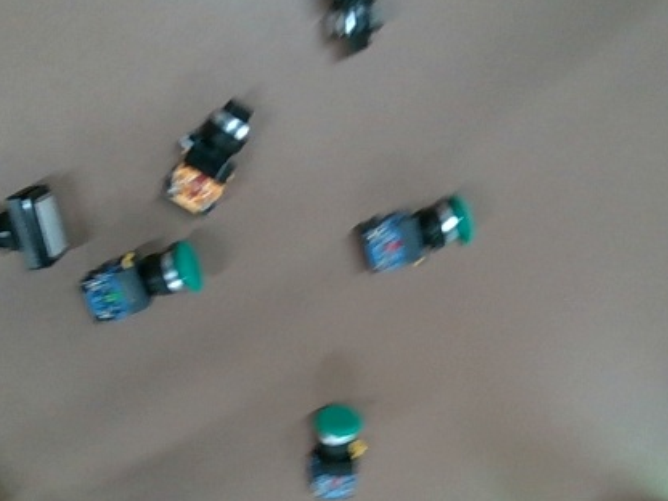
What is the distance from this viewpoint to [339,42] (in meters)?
0.42

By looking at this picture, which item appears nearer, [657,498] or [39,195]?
[39,195]

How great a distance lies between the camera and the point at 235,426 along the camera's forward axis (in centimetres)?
50.3

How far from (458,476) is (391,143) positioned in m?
0.31

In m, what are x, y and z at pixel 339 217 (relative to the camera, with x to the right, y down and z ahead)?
(0.004, -0.024, 0.466)

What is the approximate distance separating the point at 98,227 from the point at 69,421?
16.2cm

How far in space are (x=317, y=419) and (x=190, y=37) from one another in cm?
30.0

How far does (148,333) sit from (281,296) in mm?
105

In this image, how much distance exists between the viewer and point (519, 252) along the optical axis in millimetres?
505

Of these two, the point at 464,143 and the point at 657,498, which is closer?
the point at 464,143

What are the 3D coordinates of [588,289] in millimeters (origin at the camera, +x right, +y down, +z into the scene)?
(213, 34, 528)

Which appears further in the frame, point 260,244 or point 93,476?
point 93,476

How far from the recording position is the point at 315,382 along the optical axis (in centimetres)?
50.4

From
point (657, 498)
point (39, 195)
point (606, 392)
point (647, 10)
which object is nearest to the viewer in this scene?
point (39, 195)

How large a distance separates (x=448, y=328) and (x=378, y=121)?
0.589 feet

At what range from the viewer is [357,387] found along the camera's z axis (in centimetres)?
51.4

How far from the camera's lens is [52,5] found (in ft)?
1.27

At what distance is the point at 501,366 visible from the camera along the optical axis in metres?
0.54

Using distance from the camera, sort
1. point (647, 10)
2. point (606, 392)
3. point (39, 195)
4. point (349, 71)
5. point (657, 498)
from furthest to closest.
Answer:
point (657, 498) → point (606, 392) → point (647, 10) → point (349, 71) → point (39, 195)

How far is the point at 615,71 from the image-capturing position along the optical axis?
18.64 inches

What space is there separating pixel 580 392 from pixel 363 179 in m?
0.29

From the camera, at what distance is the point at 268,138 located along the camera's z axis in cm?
43.8

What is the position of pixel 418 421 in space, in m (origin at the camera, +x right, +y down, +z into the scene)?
(0.073, 0.150, 0.536)
